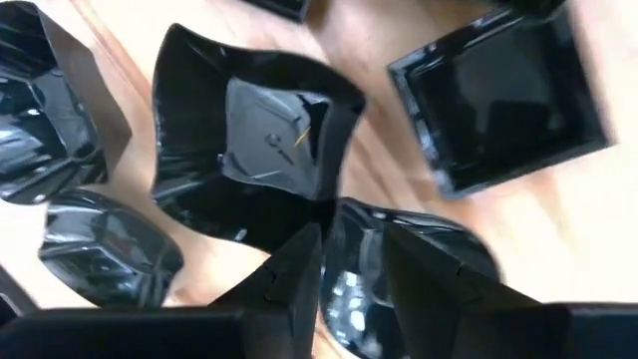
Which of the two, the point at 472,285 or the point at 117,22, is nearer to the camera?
the point at 472,285

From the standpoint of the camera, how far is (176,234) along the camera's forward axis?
20.3 centimetres

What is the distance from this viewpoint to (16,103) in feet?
0.611

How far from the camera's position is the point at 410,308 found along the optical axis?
8.0 centimetres

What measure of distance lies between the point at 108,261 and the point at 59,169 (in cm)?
6.3

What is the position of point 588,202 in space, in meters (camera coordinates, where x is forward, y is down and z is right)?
(0.137, 0.009, 0.113)

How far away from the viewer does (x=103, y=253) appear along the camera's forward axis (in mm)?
192

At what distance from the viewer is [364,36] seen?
0.139 m

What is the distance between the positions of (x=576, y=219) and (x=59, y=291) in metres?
0.349

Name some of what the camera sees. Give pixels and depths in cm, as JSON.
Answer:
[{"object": "flat square plate", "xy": [498, 100], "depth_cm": 12.4}, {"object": "wavy square plate", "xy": [260, 141], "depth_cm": 14.8}, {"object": "roundish plate", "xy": [465, 244], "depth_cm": 13.1}]

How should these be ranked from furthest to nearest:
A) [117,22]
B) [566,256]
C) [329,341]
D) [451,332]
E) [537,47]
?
[329,341] → [117,22] → [566,256] → [537,47] → [451,332]

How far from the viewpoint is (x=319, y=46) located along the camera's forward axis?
145 mm

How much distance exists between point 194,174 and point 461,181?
0.389 ft

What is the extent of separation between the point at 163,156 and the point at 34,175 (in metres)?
0.109

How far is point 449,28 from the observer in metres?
0.130

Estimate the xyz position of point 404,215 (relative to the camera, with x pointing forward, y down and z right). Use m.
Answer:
(0.136, 0.015, 0.033)

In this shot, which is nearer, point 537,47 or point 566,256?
point 537,47

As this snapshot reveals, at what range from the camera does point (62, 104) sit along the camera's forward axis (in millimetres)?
186
